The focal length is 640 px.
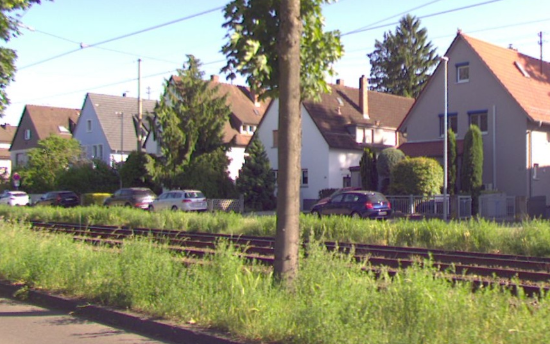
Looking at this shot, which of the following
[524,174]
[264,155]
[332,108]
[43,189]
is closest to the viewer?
[524,174]

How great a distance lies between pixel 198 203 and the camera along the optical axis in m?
37.8

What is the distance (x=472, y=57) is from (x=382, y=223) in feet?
64.5

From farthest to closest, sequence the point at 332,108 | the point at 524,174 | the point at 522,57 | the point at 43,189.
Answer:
the point at 43,189
the point at 332,108
the point at 522,57
the point at 524,174

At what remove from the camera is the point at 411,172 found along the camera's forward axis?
98.3 ft

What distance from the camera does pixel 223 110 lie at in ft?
161

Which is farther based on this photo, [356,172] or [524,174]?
[356,172]

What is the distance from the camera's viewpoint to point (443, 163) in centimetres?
2797

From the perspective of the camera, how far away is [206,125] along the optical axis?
152ft

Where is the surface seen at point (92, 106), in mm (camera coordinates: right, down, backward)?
(-18313, -6503, -69118)

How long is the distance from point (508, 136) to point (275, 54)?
27191 mm

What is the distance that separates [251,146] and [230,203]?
225 inches

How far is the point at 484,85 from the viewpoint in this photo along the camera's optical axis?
33158mm

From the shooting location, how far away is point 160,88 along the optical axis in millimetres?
46919

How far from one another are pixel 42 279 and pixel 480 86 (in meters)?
28.5

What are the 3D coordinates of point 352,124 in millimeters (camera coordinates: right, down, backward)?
(5677, -3404, -46406)

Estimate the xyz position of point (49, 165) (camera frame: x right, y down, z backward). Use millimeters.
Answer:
(-21283, -636, -65644)

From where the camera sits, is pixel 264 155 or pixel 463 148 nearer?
pixel 463 148

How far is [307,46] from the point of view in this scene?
7.91m

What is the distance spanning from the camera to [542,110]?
108ft

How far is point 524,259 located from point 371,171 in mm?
20483

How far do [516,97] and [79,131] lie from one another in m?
50.8

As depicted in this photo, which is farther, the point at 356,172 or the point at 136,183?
the point at 136,183
